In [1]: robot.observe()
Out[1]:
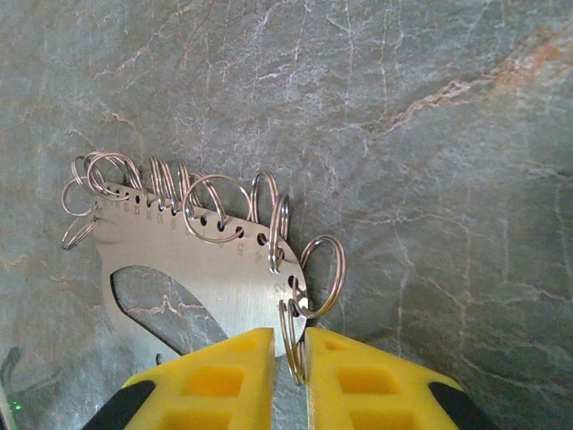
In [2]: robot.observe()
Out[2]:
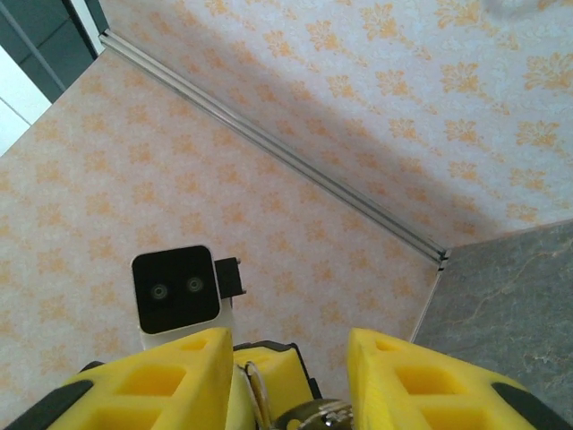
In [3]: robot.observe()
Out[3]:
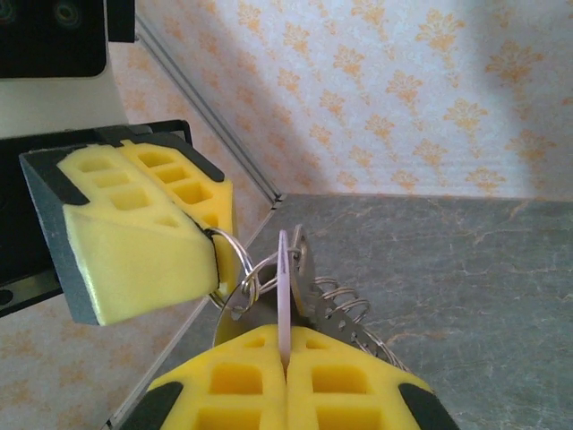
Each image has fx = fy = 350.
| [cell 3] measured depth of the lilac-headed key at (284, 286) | 7.7 cm |
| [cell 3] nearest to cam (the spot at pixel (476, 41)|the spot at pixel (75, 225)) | The spot at pixel (75, 225) |
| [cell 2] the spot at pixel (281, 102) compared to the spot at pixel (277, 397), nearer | The spot at pixel (277, 397) |
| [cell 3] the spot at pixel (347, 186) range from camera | 78.9 cm |
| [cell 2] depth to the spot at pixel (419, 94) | 49.7 cm |
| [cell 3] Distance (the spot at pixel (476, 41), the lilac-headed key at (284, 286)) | 45.9 cm |
